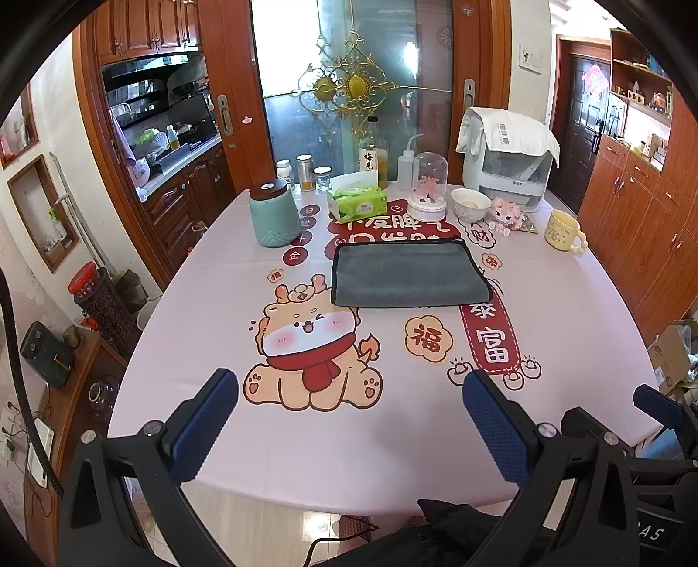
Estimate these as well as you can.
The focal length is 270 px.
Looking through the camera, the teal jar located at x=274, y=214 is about 551mm away.
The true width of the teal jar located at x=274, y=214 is 105mm.
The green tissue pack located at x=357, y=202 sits 628mm from the camera.
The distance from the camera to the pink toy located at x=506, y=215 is 581mm.
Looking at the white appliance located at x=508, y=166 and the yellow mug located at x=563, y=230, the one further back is the white appliance.
